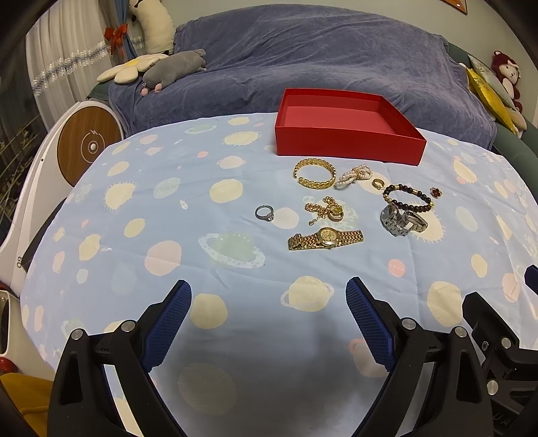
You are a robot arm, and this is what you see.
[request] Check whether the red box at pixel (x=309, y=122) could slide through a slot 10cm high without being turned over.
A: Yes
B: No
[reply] A
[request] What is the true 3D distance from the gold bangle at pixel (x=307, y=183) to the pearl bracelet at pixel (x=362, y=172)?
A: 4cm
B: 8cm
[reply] B
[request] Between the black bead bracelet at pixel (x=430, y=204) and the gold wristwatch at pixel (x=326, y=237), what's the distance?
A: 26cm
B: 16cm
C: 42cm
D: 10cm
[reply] B
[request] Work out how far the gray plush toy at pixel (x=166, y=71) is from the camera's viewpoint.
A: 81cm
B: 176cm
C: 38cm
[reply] A
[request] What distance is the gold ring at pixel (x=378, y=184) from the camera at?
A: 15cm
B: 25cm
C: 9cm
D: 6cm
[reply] B
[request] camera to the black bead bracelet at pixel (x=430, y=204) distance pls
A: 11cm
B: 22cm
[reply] B
